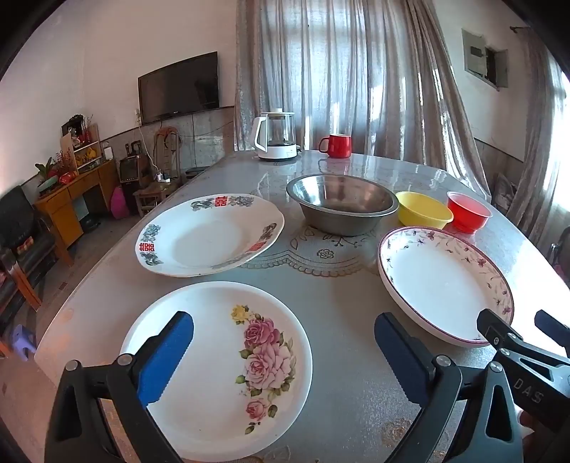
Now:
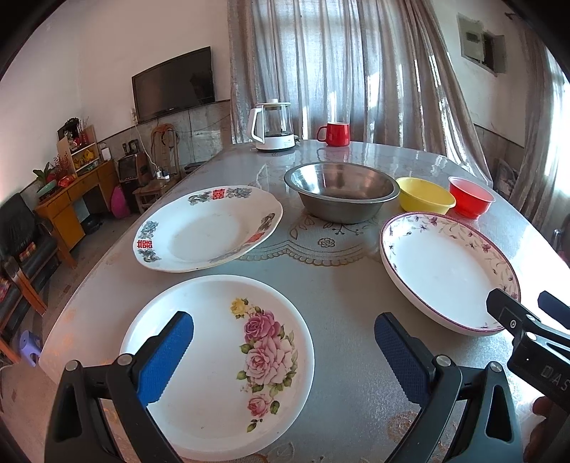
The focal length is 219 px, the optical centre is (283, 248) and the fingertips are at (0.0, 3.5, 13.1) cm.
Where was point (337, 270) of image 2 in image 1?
[335, 281]
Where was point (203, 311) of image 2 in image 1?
[204, 316]
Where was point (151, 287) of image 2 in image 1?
[152, 290]
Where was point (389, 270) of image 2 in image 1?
[385, 283]
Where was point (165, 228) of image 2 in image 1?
[167, 232]
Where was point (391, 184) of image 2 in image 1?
[391, 198]
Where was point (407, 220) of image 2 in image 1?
[404, 234]
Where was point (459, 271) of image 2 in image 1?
[454, 284]
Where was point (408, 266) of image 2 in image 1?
[405, 279]
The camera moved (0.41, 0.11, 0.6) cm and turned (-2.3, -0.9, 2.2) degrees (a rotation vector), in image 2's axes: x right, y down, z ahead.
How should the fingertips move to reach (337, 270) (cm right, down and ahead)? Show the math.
Match in image 1: (335, 281)
Lens distortion: small
With the camera's turn undone = (335, 281) rotated by (2.3, 0.9, -2.2) degrees = (339, 270)
Disparity in x = 339 - 337 = 2 px, too small to triangulate
Depth by eye ~ 22.2 cm
Right of the camera = (x - centre x) * depth / focal length = (337 - 283) * 22.2 / 219 = 5.5 cm
Down from the camera = (y - centre y) * depth / focal length = (270 - 248) * 22.2 / 219 = 2.2 cm
From the fingertips = (right, down, depth) - fingertips = (5.5, 2.2, 22.2) - (0.0, 3.5, 13.1) = (5.5, -1.3, 9.1) cm
Would the fingertips close on that exact spot? no
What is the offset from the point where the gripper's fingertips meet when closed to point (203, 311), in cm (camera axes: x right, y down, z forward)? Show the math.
Match in image 1: (204, 316)
Lens distortion: small
With the camera's turn undone = (204, 316) rotated by (2.3, 0.9, -2.2) degrees = (211, 309)
Disparity in x = 211 - 203 = 8 px, too small to triangulate
Depth by eye ~ 17.3 cm
Right of the camera ~ -6.8 cm
Down from the camera ~ 5.3 cm
From the fingertips = (right, down, depth) - fingertips = (-6.8, 5.3, 17.3) - (0.0, 3.5, 13.1) = (-6.8, 1.8, 4.2) cm
Would the fingertips close on that exact spot? no
